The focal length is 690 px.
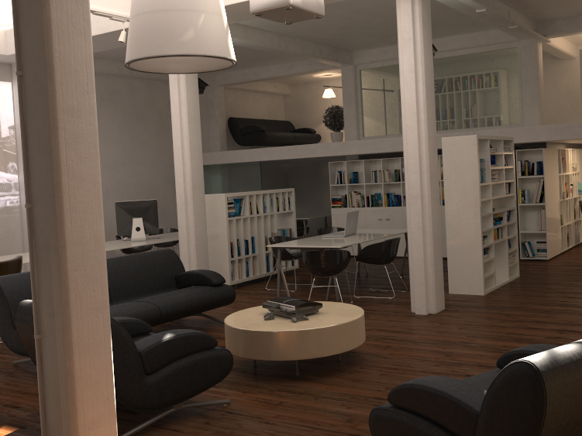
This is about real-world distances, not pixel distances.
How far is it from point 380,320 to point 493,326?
1652 mm

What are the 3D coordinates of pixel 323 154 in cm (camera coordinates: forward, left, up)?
(1753, -84, 163)

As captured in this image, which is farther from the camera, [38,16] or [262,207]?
[262,207]

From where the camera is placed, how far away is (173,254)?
1107cm

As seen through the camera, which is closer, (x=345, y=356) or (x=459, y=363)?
(x=459, y=363)

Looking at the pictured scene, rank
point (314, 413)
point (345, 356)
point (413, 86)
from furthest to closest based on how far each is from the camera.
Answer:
1. point (413, 86)
2. point (345, 356)
3. point (314, 413)

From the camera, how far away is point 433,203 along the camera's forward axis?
1020 centimetres

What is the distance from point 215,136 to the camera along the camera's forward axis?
20720mm

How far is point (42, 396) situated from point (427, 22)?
756 centimetres

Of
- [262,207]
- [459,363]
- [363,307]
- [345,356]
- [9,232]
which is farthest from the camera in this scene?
[9,232]

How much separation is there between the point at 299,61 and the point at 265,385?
42.6 ft

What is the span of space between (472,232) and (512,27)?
15.3ft

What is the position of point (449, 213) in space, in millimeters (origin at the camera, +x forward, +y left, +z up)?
(11669, -2728, 79)

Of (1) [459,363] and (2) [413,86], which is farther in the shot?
(2) [413,86]

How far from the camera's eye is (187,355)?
6332 mm

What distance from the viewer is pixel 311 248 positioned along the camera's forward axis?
39.7 ft

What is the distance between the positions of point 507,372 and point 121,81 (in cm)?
1606

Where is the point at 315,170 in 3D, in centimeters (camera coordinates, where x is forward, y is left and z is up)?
(2348, -85, 162)

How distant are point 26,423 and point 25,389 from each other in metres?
1.20

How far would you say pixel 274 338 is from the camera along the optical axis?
23.8ft

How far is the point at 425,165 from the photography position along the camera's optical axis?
1008 cm

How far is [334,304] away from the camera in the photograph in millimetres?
8463

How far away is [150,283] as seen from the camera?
10.4 metres
